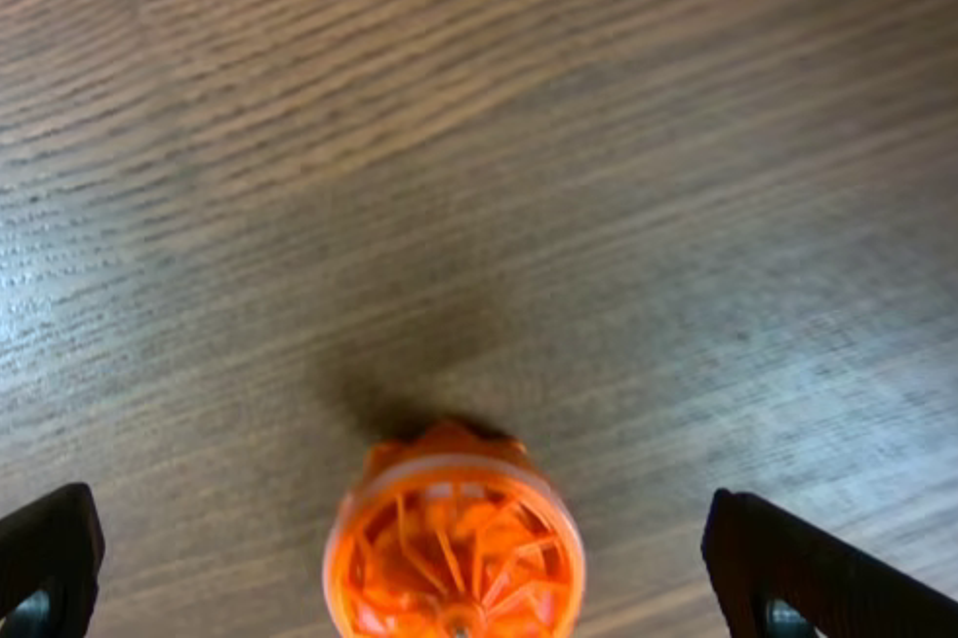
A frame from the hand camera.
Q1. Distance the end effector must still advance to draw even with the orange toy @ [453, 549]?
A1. Roughly 0.6 in

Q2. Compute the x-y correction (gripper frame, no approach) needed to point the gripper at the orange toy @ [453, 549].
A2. 0.3 in to the right / 0.9 in down

